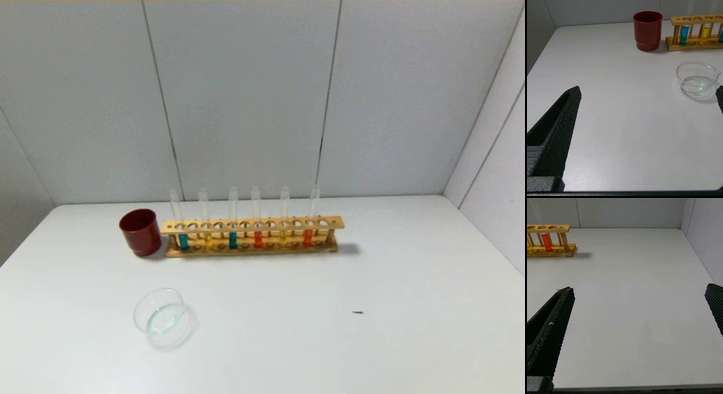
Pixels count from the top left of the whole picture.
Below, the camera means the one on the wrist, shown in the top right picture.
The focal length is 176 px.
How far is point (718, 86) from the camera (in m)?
0.400
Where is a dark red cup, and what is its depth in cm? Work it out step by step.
Position in the image: (647, 30)
Endpoints: (647, 10), (647, 51)
Size in the image = 51 - 10 = 41 px
Real size ≈ 11.6 cm
Distance from the camera = focal length * real size / size in the image = 176 * 11.6 / 41 = 49.8 cm
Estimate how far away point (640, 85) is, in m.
0.418
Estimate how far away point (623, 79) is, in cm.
43.6
